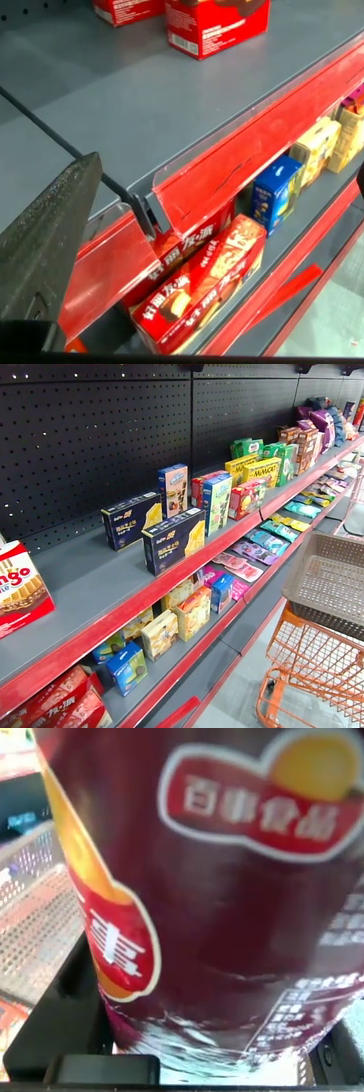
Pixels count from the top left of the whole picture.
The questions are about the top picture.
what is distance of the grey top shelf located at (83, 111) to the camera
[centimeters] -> 24.5 centimeters.
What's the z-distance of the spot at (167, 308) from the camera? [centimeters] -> 45.4 centimeters.
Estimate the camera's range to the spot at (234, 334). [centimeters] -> 55.8 centimeters.
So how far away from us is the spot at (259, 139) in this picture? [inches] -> 9.5 inches.
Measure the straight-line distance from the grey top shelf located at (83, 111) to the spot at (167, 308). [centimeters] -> 30.9 centimeters.
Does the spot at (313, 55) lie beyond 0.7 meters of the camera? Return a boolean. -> False
